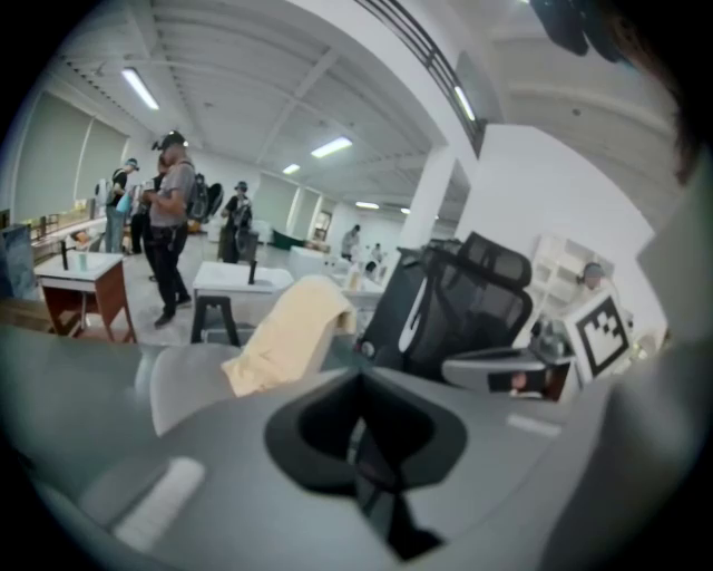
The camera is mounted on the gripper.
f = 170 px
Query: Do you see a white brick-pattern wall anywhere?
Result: no
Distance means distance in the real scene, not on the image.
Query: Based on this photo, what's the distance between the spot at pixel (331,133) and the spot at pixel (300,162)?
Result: The estimated distance from the spot at pixel (300,162) to the spot at pixel (331,133) is 213 centimeters.
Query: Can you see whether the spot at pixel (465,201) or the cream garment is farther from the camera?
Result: Comparing the cream garment and the spot at pixel (465,201), the more distant object is the spot at pixel (465,201).
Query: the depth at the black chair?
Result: The distance from the camera to the black chair is 62 centimeters.
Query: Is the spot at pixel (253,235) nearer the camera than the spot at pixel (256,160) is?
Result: yes
